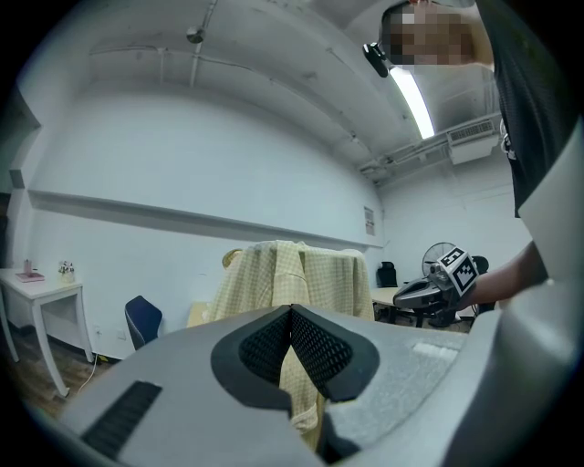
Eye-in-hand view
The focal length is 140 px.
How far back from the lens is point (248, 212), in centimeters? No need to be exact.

126

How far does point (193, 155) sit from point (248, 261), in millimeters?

1366

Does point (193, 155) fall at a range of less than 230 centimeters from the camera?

Yes

